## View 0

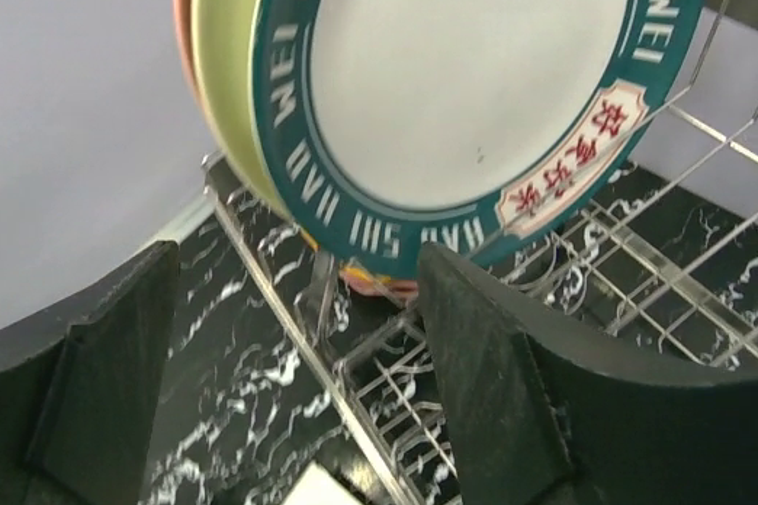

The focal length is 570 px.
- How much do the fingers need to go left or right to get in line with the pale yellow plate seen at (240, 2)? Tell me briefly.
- 0.7 inches to the left.
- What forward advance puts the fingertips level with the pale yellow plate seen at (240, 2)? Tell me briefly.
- 3.0 inches in the pointing direction.
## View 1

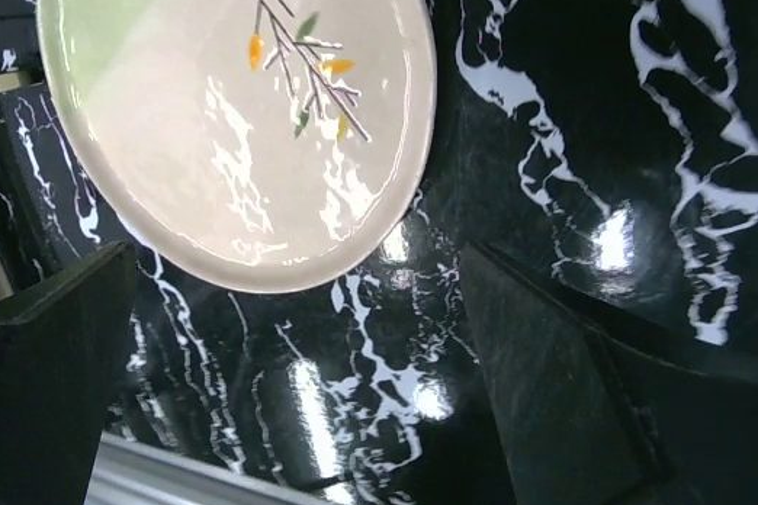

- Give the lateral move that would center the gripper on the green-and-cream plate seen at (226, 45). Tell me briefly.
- Estimate: 1.2 inches to the left.
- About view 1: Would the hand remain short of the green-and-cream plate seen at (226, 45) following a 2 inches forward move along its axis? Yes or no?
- Yes.
